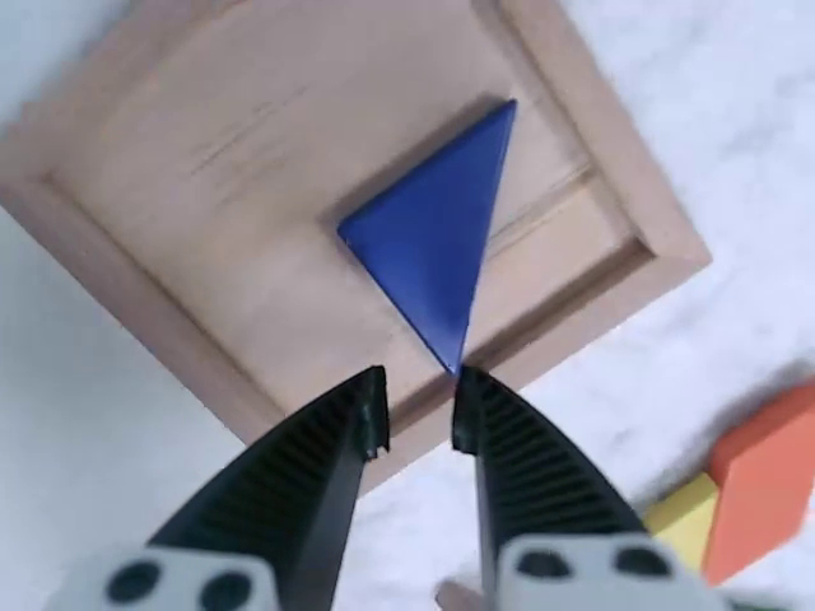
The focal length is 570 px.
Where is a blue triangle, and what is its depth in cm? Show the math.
Pixel: (420, 234)
Edges: (357, 210), (487, 238)
Size in the image = √((487 − 357)² + (238 − 210)²) = 133 px
Actual size ≈ 3.0 cm
Distance = focal length × actual size ÷ size in the image = 570 × 3.0 ÷ 133 = 12.9 cm
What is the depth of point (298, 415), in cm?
10.7
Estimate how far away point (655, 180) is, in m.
0.132
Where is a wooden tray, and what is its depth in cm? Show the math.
Pixel: (187, 171)
Edges: (128, 328), (574, 31)
Size in the image = √((574 − 128)² + (328 − 31)²) = 536 px
Actual size ≈ 12.2 cm
Distance = focal length × actual size ÷ size in the image = 570 × 12.2 ÷ 536 = 13.0 cm
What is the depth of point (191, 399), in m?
0.154
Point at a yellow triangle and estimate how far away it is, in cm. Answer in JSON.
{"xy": [680, 521], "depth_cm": 15.7}
